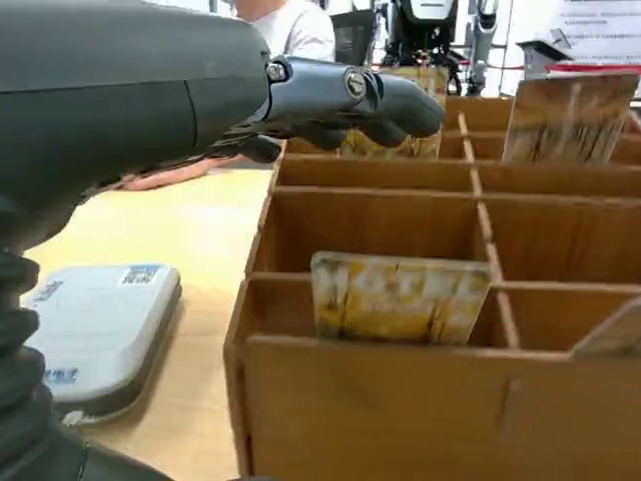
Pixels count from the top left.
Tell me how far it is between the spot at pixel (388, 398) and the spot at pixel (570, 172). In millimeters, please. 150
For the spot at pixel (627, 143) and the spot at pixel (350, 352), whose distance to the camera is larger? spot at pixel (627, 143)
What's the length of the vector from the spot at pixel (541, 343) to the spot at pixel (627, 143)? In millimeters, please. 134
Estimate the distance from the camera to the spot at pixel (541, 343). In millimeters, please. 175
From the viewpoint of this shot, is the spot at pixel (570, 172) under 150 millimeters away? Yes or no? No
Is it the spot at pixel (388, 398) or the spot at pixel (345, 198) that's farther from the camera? spot at pixel (345, 198)
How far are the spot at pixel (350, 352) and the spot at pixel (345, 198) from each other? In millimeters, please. 84
